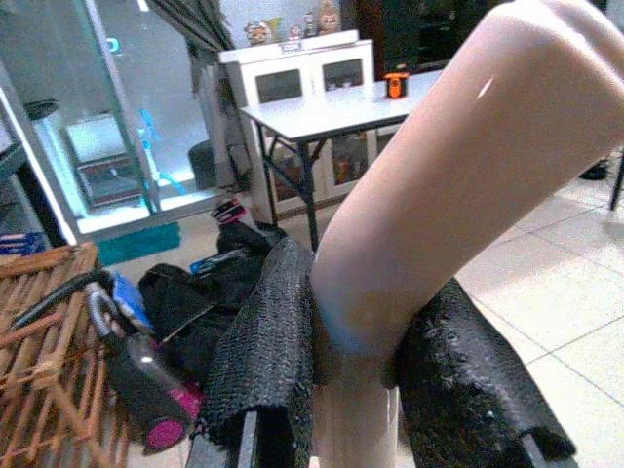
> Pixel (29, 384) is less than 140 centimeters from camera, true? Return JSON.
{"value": true}
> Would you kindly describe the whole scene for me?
In the foreground, a gripper with dark textured pads holds a glossy beige object that bends up to the right. Behind it are a white-topped table with dark legs, a white cabinet with figurines on top, and a glass door with a curtain. On the left, a wooden or cane rack stands beside a black and pink appliance and some black bags on a tiled floor.
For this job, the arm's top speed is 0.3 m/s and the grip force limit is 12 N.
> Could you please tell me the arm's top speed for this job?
0.3 m/s
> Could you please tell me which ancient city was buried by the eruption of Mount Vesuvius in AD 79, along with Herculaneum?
Pompeii
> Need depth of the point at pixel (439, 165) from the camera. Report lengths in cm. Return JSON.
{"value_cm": 5.6}
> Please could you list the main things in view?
Beige curved object, gripper fingers, table, cabinet, figurines, curtain, glass door, cane rack, black bags, black and pink appliance
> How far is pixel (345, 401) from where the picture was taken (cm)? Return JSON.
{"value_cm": 7.9}
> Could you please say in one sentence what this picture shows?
A smooth, beige, curved object is held between two dark textured gripper fingers in a tiled room with a white table and a cabinet behind.
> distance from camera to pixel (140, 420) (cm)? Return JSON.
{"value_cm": 93.0}
